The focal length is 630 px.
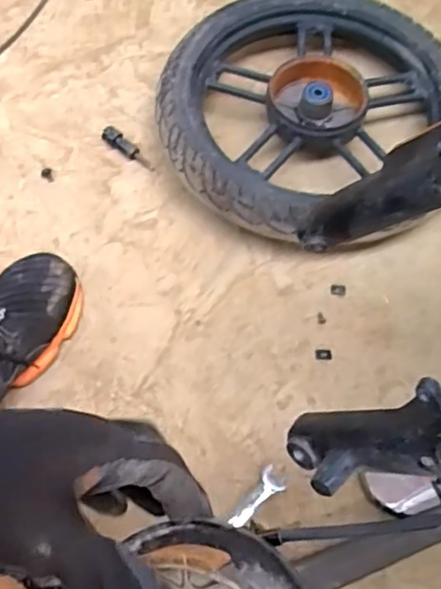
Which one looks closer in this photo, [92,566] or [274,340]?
[92,566]

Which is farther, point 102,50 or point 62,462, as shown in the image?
point 102,50

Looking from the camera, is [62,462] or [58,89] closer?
[62,462]

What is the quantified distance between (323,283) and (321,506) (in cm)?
23.6

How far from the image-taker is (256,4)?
2.643ft

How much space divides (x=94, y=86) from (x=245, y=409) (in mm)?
486

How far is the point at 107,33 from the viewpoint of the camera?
0.893 meters

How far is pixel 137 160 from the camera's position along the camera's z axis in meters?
0.782

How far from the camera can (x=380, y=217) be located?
37.2 cm

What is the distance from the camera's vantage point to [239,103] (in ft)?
2.677

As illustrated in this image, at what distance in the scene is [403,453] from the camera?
315 mm

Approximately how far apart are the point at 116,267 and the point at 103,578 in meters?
0.483

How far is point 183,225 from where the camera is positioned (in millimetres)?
749

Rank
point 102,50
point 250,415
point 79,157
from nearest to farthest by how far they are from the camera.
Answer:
point 250,415
point 79,157
point 102,50

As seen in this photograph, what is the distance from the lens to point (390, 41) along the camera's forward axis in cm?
80.8

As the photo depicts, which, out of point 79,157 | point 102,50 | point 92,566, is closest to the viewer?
point 92,566

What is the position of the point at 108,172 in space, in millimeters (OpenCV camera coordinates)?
(-140, -153, 778)

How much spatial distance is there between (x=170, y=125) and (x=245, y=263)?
0.603 ft

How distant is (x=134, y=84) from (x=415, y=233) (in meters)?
0.421

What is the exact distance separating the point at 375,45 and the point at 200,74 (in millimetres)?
245

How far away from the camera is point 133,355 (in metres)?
0.675

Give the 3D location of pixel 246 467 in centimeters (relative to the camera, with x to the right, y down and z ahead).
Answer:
(2.5, 16.9, 62.8)

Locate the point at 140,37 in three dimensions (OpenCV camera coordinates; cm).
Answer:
(-11.4, -36.7, 88.1)
